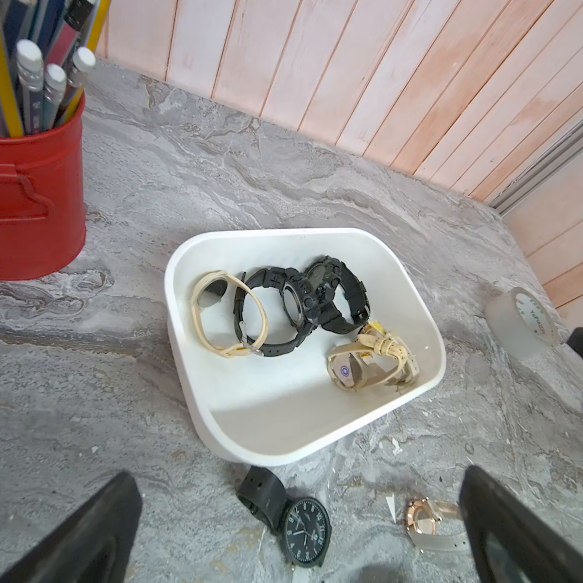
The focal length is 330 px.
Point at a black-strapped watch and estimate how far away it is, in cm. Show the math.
Pixel: (296, 519)
Edges: (269, 529), (310, 497)
Size in pixels = √((310 − 269)² + (529 − 497)²) = 52 px
Physical size ≈ 3.5 cm
Depth = focal length × physical size / size in pixels = 330 × 3.5 / 52 = 22.2 cm
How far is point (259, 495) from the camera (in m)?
0.206
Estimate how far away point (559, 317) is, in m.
0.640
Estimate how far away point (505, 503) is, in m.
0.077
